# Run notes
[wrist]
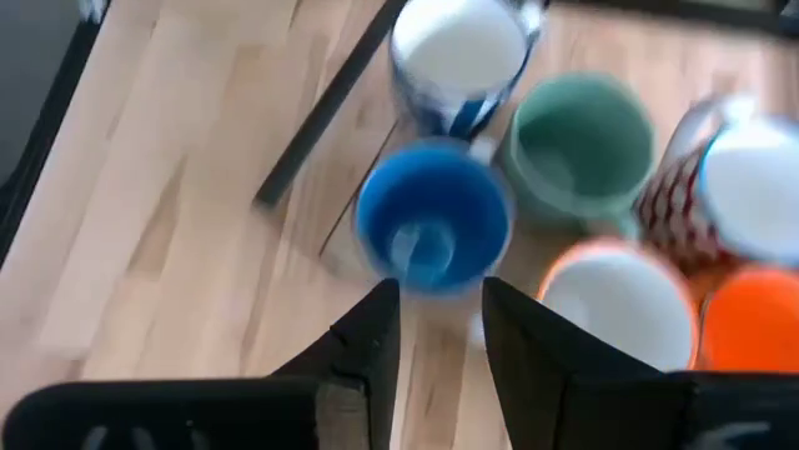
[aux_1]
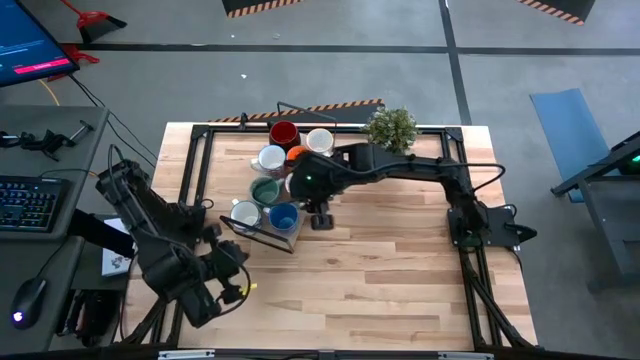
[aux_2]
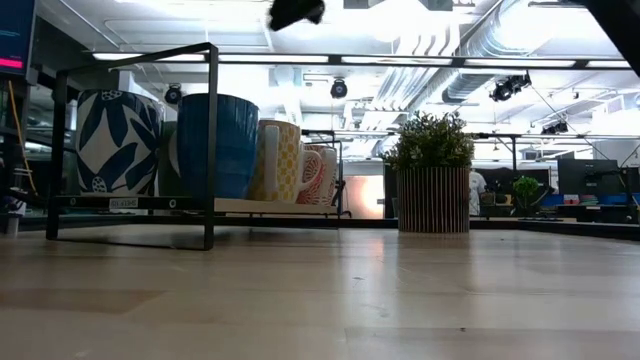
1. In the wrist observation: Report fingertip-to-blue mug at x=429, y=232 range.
21.1 cm.
